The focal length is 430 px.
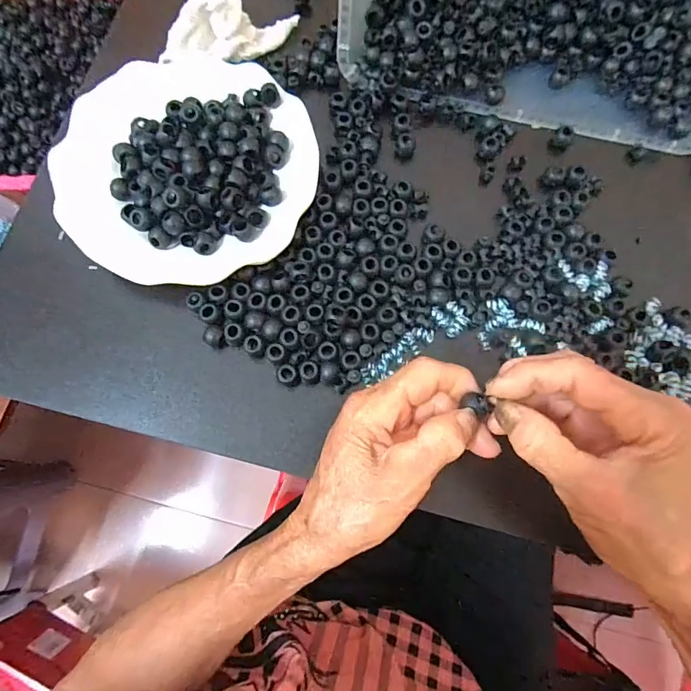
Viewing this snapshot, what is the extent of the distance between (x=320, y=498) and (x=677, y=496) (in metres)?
0.158

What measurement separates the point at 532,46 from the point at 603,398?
30.5cm

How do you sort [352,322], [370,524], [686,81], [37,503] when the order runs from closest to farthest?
[370,524], [352,322], [686,81], [37,503]

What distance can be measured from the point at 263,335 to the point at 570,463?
7.52 inches

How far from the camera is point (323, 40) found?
0.347 metres

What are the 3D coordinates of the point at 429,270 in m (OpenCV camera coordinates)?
(0.058, -0.052, 0.299)

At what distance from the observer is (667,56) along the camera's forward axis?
12.86 inches

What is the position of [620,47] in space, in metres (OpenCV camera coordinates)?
(0.215, -0.233, 0.337)

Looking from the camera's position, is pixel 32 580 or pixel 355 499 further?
pixel 32 580

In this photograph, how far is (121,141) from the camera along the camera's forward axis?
12.38 inches

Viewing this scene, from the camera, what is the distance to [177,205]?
0.930 feet

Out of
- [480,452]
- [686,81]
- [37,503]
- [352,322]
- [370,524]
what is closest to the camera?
[370,524]

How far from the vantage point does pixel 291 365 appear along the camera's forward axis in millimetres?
281

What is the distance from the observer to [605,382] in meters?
0.198

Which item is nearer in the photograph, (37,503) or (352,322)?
(352,322)

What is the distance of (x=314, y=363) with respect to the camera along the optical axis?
0.281 meters

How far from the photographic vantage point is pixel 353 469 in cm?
21.4

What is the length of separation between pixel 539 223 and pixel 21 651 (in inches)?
35.18

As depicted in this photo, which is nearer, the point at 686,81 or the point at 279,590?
the point at 279,590

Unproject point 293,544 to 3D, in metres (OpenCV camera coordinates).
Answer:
(-0.027, 0.104, 0.226)

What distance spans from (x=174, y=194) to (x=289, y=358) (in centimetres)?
13.1

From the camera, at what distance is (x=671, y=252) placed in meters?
0.370

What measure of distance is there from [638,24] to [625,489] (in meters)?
0.356
